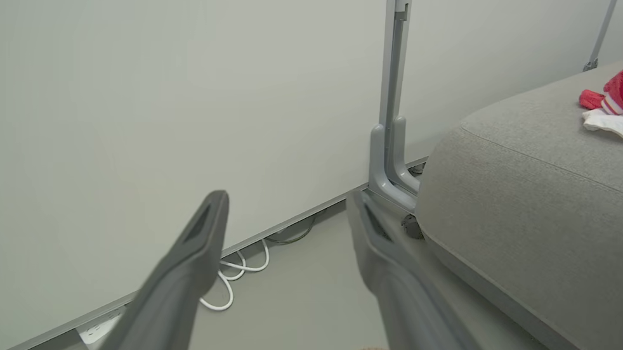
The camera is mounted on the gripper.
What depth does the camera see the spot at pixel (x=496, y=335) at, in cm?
~56.1 cm
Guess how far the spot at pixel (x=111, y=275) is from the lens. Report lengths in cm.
~54.6 cm
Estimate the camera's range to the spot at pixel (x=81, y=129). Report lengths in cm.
~42.8 cm
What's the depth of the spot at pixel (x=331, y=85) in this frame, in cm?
~64.9 cm
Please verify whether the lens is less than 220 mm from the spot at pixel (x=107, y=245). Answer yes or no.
no
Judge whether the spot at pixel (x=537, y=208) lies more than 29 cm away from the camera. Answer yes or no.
yes
